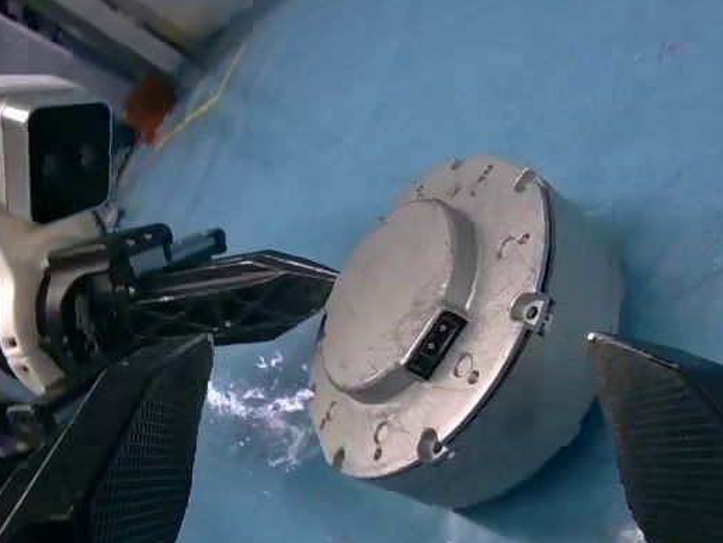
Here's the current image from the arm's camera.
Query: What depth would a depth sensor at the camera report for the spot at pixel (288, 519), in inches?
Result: 8.4 in
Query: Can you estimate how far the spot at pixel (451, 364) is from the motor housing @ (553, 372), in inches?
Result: 0.9 in
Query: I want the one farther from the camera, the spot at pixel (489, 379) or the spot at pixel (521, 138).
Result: The spot at pixel (521, 138)
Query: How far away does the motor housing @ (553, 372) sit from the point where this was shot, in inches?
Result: 4.7 in
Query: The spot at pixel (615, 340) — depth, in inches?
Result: 3.7 in
